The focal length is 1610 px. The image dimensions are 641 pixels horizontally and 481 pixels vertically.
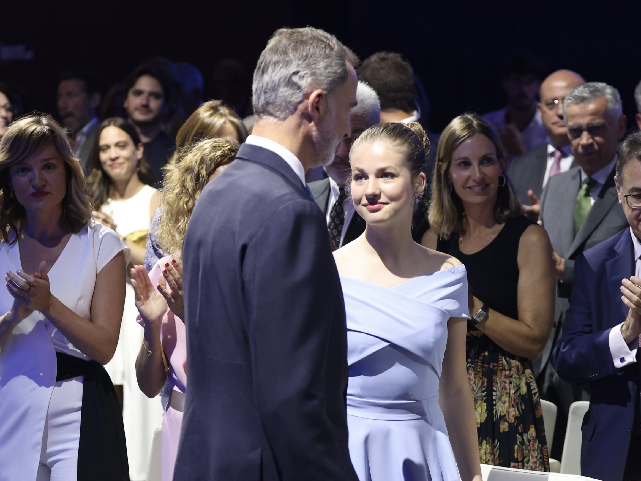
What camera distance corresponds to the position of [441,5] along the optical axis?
1277 centimetres

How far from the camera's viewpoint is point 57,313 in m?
4.92

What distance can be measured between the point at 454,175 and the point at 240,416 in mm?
3360

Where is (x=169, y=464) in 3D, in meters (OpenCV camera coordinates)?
(-0.46, 0.69, 4.93)

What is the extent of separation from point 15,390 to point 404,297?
4.71 ft

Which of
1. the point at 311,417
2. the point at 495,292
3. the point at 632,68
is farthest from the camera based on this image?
the point at 632,68

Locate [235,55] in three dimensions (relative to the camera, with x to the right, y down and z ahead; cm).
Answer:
(-79, -173, 1502)

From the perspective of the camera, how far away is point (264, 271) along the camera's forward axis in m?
2.82

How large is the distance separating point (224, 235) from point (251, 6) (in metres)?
12.1

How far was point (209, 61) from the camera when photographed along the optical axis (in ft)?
49.5

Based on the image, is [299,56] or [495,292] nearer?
[299,56]

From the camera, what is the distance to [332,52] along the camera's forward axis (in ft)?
10.4

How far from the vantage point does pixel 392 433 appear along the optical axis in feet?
13.3

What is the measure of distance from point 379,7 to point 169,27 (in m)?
2.75

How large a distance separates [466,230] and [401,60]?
7.92 ft

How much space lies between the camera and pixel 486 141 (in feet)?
20.1

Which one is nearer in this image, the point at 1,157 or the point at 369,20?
the point at 1,157

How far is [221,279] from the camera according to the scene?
9.60 ft

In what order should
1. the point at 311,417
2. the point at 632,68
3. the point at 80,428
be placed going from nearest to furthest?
the point at 311,417 → the point at 80,428 → the point at 632,68

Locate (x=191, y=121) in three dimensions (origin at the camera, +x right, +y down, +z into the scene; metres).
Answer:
(-0.60, -0.55, 7.50)

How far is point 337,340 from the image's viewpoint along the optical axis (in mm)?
3010

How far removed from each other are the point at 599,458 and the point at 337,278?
101 inches
